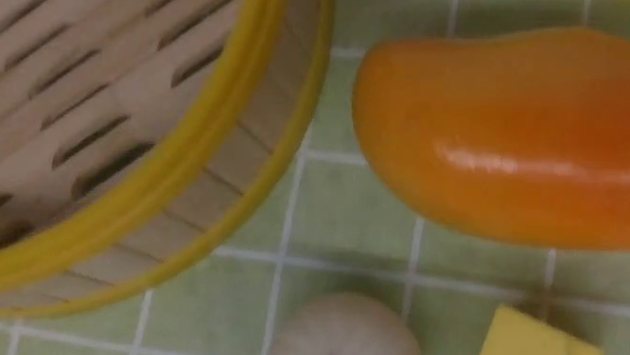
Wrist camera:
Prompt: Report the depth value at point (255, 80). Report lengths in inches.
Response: 11.0 in

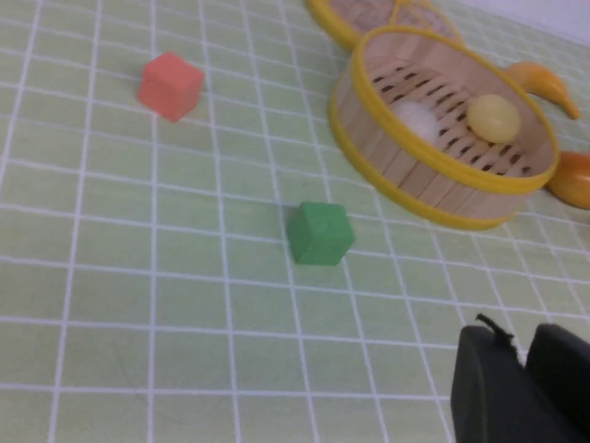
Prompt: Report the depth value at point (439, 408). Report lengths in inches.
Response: 15.2 in

